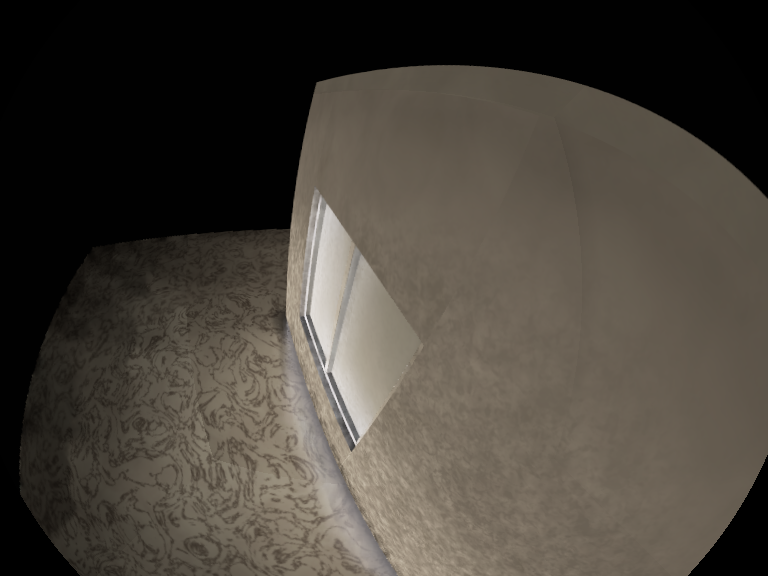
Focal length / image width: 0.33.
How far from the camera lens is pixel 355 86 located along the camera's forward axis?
0.996m

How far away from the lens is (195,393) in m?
1.985

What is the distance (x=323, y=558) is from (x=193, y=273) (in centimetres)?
411.6

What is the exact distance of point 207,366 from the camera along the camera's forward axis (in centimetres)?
227.7

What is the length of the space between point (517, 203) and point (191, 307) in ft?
12.367

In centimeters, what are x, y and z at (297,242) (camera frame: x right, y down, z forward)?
(-79.3, -41.7, 219.6)

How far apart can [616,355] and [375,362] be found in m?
1.093

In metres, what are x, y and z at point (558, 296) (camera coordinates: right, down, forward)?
(0.321, 0.016, 0.387)

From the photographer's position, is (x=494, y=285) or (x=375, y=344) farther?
(x=375, y=344)

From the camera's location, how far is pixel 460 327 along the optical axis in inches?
24.26

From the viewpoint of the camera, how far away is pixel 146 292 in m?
2.607

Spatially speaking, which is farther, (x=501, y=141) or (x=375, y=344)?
(x=375, y=344)

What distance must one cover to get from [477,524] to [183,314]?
12.147 ft

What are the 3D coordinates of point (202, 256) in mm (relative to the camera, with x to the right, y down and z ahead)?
(-3170, -550, 3593)

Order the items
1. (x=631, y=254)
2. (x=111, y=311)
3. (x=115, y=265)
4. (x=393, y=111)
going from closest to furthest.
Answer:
(x=631, y=254) → (x=393, y=111) → (x=111, y=311) → (x=115, y=265)

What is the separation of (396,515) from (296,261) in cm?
219.4

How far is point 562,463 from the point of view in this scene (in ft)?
1.144

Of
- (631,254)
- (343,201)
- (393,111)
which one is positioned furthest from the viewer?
(343,201)

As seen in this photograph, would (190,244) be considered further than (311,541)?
Yes

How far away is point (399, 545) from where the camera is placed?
1049mm

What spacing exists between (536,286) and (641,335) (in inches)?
9.01

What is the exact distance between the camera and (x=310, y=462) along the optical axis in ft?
6.267

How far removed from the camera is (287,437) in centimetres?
203.5
